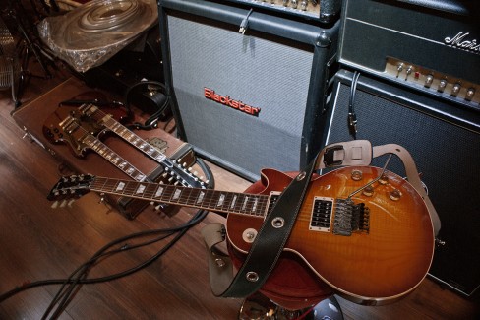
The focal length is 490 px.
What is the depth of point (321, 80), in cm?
126.8
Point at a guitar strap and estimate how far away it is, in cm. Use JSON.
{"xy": [288, 215], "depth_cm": 108.5}
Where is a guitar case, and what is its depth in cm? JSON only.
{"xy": [90, 158], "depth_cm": 172.9}
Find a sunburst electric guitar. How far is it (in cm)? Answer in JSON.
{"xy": [323, 225], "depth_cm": 111.9}
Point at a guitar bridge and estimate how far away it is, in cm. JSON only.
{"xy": [350, 218], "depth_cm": 110.9}
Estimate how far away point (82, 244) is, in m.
1.67
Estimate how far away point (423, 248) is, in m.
1.04
